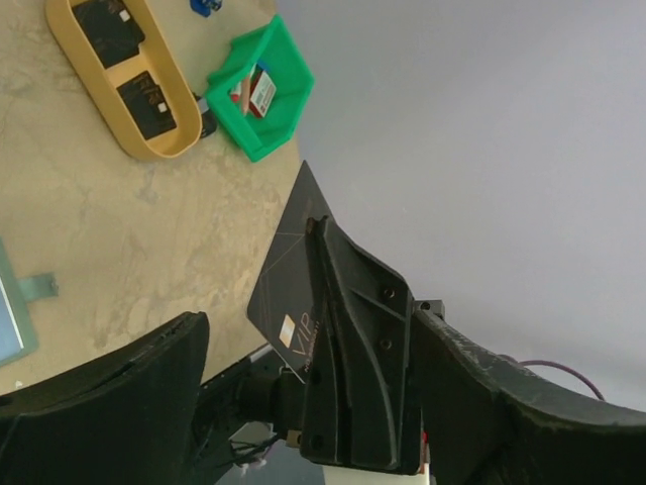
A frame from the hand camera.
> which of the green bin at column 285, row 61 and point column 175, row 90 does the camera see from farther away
green bin at column 285, row 61
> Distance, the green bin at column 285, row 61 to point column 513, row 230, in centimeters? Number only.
45.4
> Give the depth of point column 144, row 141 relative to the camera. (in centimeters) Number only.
45.5
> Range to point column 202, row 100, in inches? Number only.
21.4
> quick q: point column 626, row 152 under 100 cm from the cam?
Yes
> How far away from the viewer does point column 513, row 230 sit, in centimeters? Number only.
69.7
